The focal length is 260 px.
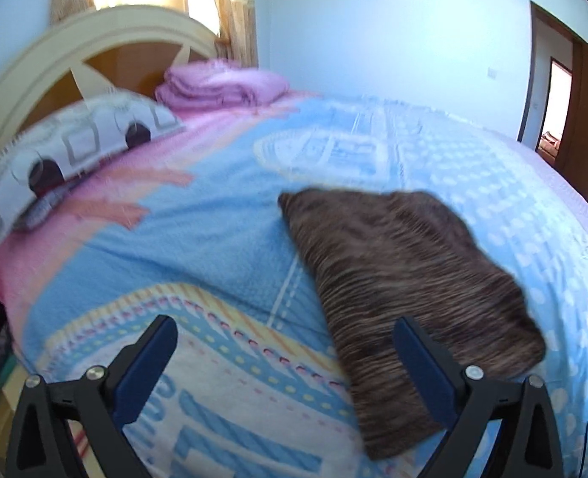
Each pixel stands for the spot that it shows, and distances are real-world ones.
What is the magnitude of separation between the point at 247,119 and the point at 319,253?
1.800ft

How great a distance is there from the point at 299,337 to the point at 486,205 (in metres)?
0.375

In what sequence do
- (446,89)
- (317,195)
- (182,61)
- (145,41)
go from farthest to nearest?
1. (446,89)
2. (182,61)
3. (145,41)
4. (317,195)

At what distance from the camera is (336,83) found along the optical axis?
6.131 feet

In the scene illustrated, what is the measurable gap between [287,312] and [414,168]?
14.65 inches

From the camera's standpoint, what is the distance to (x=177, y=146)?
0.469 m

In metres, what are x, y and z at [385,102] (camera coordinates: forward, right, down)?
(1.051, 0.432, -0.635)

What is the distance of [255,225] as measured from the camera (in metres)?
0.269

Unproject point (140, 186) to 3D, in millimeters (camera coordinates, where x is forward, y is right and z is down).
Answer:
(334, -225, -79)

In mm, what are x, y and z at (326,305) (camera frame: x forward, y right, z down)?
(184, 23, 48)

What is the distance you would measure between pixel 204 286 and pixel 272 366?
0.287 feet

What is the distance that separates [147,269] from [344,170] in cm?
31.0

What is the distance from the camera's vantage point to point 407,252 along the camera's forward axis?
220 millimetres

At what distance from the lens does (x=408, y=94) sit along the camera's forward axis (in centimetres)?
175.5

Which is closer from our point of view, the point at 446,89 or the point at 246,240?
the point at 246,240

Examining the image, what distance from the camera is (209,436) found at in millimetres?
117

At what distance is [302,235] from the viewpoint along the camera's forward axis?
227mm

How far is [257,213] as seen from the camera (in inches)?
11.35

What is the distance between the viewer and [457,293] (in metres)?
0.185

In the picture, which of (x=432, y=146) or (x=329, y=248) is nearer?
(x=329, y=248)

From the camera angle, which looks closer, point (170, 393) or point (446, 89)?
point (170, 393)

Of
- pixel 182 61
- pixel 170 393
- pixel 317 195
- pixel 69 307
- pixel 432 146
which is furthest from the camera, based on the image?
pixel 182 61

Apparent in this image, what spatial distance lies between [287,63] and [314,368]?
233.9 centimetres
